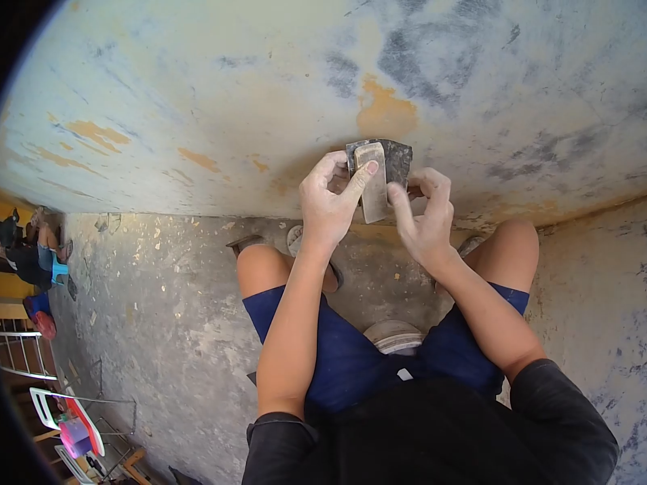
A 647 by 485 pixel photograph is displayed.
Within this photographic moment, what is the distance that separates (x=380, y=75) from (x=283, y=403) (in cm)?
43.3

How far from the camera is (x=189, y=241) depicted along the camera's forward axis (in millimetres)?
1020

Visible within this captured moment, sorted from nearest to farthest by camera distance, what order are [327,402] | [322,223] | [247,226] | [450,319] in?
[322,223], [327,402], [450,319], [247,226]

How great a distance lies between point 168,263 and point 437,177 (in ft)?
3.876

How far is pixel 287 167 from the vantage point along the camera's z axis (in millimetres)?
467

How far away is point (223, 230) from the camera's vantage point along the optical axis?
0.995m

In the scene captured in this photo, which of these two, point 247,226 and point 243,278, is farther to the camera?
point 247,226

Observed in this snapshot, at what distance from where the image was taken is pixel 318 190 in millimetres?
305

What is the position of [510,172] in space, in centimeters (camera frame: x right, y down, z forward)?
(31.2, -12.3, 32.3)

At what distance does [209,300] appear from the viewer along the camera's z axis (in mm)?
977

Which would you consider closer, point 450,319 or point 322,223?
point 322,223

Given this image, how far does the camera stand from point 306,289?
32.9 cm

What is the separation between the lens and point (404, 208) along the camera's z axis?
0.306 metres

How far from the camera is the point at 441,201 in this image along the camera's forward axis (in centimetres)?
27.2

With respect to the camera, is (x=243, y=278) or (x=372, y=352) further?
(x=372, y=352)

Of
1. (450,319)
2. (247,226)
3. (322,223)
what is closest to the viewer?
(322,223)

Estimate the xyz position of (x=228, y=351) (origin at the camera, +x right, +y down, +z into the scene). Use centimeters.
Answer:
(-41.9, 45.9, 93.8)

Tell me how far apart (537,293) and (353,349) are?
67.9cm

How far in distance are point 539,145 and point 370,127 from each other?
0.239 metres

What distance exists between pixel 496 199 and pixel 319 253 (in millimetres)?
434

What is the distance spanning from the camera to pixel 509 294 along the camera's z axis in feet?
1.096

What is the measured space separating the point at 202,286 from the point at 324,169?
0.903m

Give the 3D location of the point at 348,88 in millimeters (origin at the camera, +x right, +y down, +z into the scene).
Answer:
(21, -161, 223)
